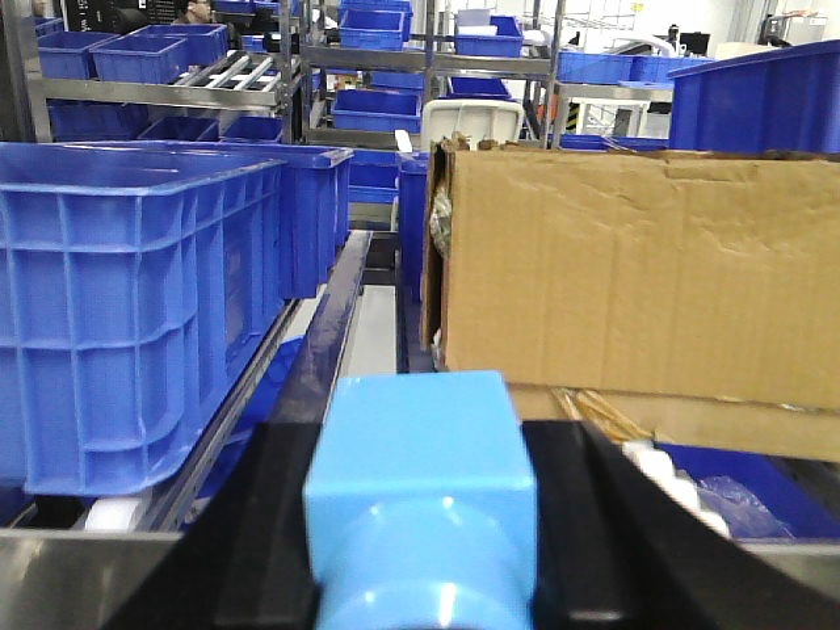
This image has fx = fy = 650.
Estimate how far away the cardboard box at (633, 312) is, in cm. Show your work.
Physical size ≈ 17.6 cm
Edge pixels: (629, 414), (640, 154)
Apparent size = √((640 - 629)² + (414 - 154)²) = 260 px
Distance = focal length · physical size / apparent size = 650 · 17.6 / 260 = 44.0 cm
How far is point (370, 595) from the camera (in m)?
0.07
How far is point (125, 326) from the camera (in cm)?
32.9
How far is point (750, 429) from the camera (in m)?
0.45
